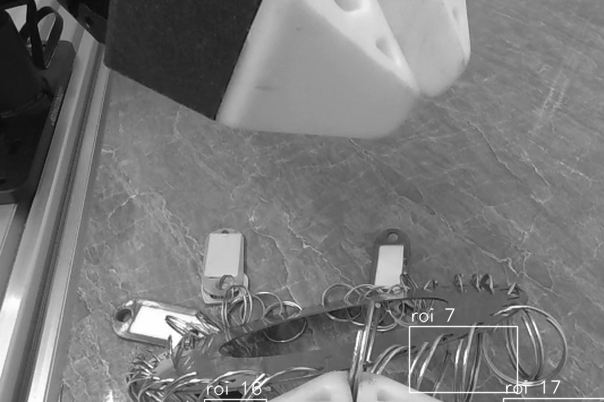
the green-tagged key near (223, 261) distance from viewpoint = 24.3 centimeters
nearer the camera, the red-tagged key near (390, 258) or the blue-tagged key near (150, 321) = the blue-tagged key
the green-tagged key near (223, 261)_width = 2.3 centimeters
